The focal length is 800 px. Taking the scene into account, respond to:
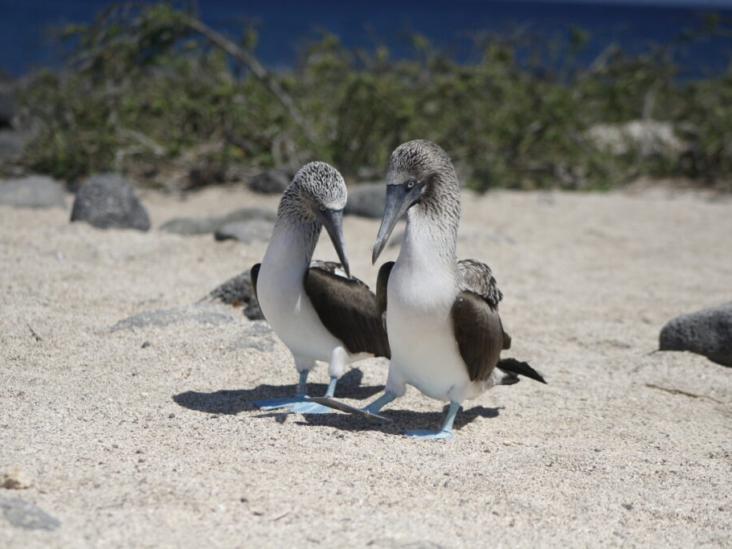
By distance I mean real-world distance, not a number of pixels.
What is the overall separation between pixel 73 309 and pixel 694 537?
4140 mm

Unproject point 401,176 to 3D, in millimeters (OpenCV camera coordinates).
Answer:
(162, -448, 3674)

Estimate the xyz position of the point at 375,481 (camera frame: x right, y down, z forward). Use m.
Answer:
(0.04, 0.84, 3.24)

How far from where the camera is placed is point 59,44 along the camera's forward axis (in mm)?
11380

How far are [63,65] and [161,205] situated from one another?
9.12ft

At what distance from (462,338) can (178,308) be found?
241 cm

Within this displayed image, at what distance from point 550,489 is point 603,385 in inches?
65.0

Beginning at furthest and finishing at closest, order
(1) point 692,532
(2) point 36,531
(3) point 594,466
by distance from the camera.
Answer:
(3) point 594,466 > (1) point 692,532 > (2) point 36,531

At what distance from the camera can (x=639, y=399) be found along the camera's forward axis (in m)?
4.65

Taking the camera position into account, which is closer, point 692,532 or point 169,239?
point 692,532

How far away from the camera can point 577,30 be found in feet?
40.5

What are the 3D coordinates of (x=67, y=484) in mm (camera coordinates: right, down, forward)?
(-1094, 770, 2966)

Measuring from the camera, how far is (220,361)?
15.5 feet

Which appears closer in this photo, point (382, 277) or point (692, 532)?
point (692, 532)

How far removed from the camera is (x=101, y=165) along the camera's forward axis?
1088 centimetres

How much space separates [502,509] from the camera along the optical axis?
3116 mm

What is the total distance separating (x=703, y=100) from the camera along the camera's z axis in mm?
13417

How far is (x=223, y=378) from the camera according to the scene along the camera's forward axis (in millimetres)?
4515

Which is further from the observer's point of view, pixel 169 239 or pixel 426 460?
pixel 169 239

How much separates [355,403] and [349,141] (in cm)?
693

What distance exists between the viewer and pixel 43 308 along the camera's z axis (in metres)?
5.40

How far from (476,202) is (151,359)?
6694 mm

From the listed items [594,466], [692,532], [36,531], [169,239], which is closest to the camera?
[36,531]
